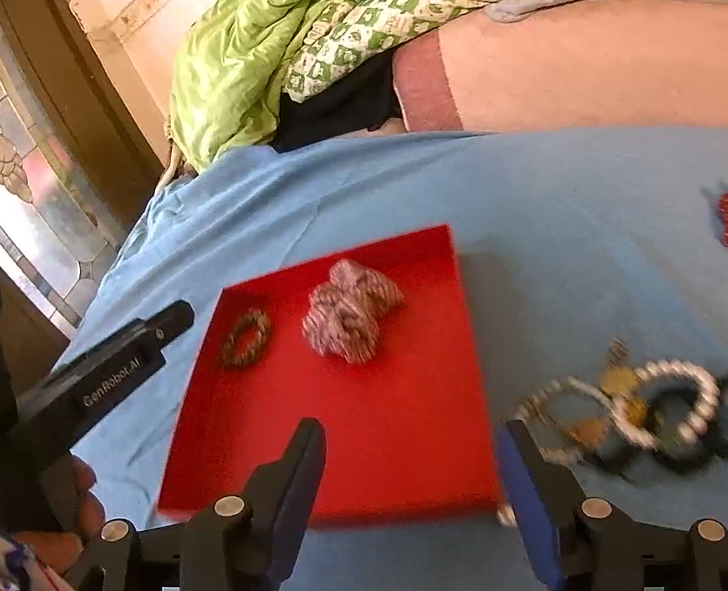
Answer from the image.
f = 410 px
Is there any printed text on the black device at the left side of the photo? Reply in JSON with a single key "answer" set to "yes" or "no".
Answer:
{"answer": "yes"}
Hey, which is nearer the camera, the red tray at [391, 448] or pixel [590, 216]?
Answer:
It's the red tray at [391, 448].
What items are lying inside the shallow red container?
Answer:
A bunched-up patterned scrunchie and a small brownish ring-shaped band are inside it.
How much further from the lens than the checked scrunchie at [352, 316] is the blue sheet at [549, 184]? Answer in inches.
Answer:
Looks like 3.2 inches.
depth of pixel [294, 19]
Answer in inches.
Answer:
Around 23.8 inches.
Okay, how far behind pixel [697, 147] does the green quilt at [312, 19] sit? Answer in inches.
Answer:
10.1 inches.
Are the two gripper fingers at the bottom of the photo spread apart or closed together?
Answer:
The gripper fingers are spread apart.
